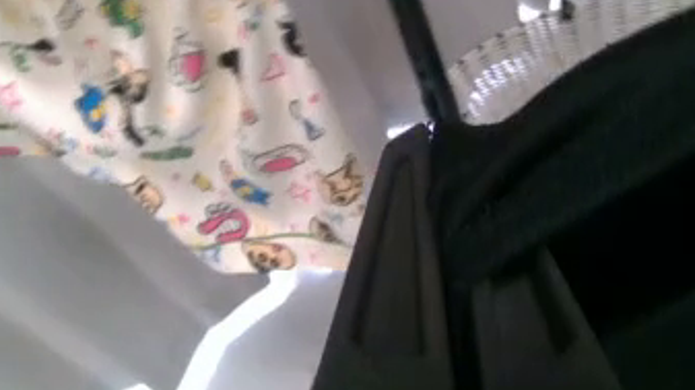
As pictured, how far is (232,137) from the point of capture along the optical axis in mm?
574

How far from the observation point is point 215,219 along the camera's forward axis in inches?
26.09

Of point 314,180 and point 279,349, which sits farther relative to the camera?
point 279,349

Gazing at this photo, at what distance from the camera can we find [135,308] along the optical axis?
1.35 m

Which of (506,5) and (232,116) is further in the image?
(506,5)

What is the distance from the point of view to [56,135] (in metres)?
0.62

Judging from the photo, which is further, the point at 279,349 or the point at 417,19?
the point at 279,349

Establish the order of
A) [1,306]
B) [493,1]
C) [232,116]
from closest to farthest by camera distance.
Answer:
1. [232,116]
2. [1,306]
3. [493,1]

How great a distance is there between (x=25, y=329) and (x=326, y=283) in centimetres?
54.2

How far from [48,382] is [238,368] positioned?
0.35 metres

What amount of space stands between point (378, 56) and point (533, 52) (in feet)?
1.44

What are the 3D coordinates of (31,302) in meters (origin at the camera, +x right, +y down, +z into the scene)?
(-0.543, 0.185, 1.188)

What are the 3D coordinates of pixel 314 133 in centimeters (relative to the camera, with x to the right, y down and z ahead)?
(-2.7, -5.0, 55.3)

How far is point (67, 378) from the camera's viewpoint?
51.42 inches

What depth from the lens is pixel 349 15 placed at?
4.270 feet

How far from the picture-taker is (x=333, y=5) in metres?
1.26

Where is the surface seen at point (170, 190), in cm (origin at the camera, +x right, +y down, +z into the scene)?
(-16.7, -0.4, 64.5)

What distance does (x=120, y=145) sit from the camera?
60.4 centimetres

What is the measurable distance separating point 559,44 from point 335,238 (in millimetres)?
572

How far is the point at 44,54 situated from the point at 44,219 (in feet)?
2.11

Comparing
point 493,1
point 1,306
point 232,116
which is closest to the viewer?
point 232,116

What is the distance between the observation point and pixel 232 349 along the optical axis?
1323 mm

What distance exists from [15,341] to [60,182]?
0.31 m
